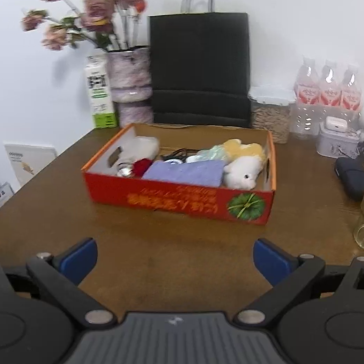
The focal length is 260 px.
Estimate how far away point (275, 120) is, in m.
0.598
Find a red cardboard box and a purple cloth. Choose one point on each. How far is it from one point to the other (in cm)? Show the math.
Red cardboard box: at (176, 200), depth: about 41.6 cm
Purple cloth: at (187, 174), depth: about 46.4 cm
Difference in the image plane: about 4.7 cm
Depth difference = 46.4 - 41.6 = 4.8 cm
Straight-line distance = sqrt(difference in the image plane^2 + depth difference^2) = sqrt(4.7^2 + 4.8^2) = 6.7 cm
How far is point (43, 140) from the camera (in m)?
1.082
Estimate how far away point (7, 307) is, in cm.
5.1
